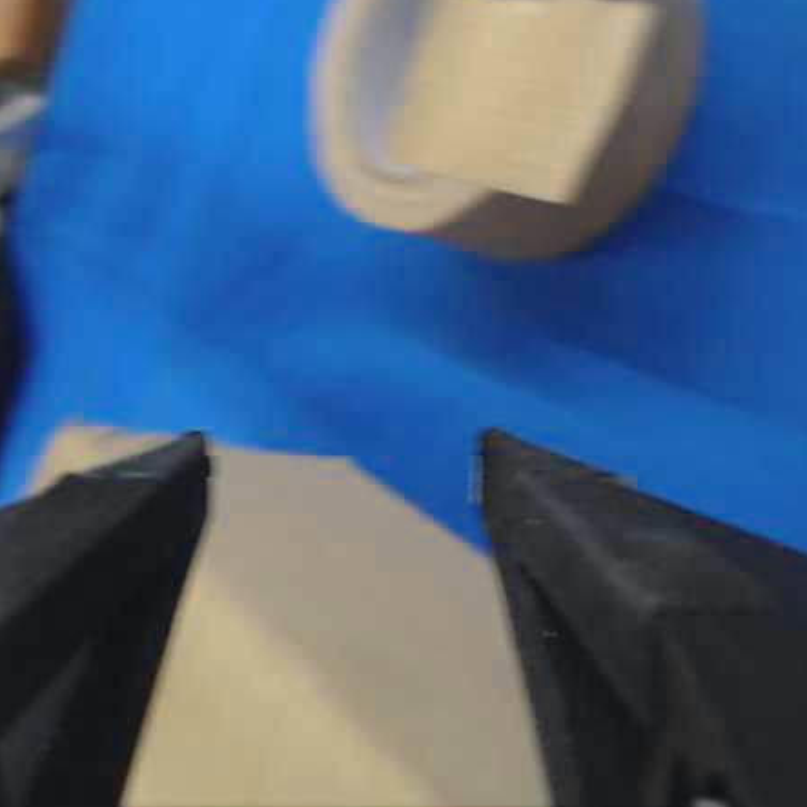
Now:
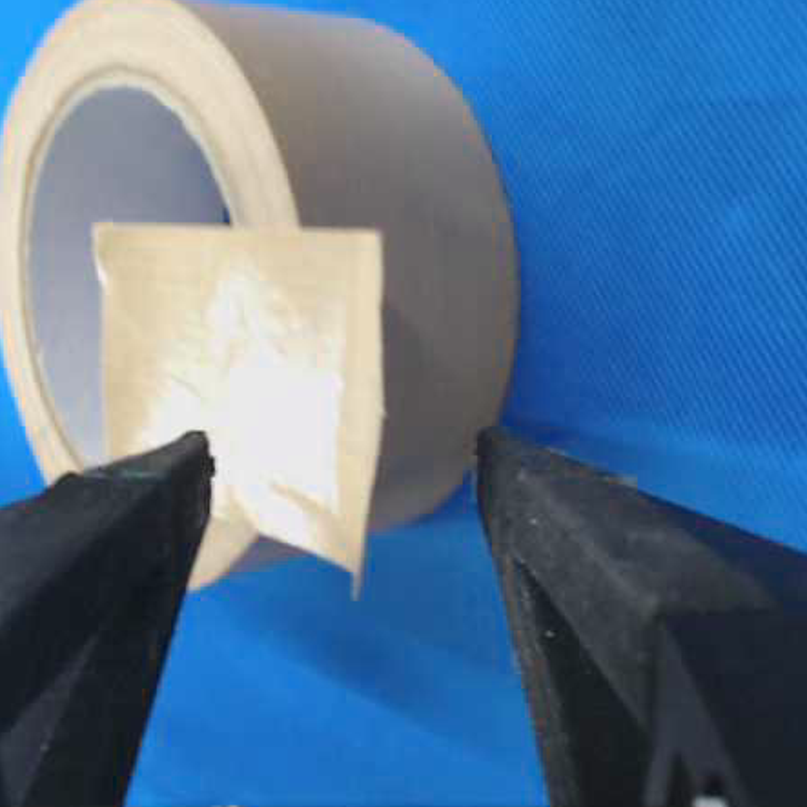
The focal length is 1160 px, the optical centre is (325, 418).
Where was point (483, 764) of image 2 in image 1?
[549, 422]
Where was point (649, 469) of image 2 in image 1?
[723, 231]
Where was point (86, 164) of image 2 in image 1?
out of view
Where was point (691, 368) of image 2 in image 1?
[769, 169]
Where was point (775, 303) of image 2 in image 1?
out of view
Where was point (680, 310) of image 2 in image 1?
[773, 133]
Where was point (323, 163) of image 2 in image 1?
out of view
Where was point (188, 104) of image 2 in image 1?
out of view
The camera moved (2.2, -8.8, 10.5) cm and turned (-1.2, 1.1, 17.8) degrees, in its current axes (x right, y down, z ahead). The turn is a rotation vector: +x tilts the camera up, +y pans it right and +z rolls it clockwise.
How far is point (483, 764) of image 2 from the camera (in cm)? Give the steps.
Match in image 1: (549, 422)
Lens distortion: small
Without the rotation = (549, 422) rotated by (1.2, -1.1, -17.8) degrees = (513, 333)
Disparity in y = 333 - 764 = -431 px
Pixels from centre = 333 - 418 = -85 px
Depth = (focal length * move down - pixels from centre * move ahead) / disparity = (1160 * (-8.8) - (-85) * 10.5) / (-431) = (-10208 - (-892.5)) / (-431) = -9315.5 / (-431) = 21.6 cm
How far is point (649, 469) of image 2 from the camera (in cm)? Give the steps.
Match in image 1: (723, 231)
Lens distortion: small
Without the rotation = (723, 231) rotated by (1.2, -1.1, -17.8) degrees = (621, 98)
Disparity in y = 98 - 469 = -371 px
Pixels from centre = 98 - 418 = -320 px
Depth = (focal length * move down - pixels from centre * move ahead) / disparity = (1160 * (-8.8) - (-320) * 10.5) / (-371) = (-10208 - (-3360)) / (-371) = -6848 / (-371) = 18.5 cm
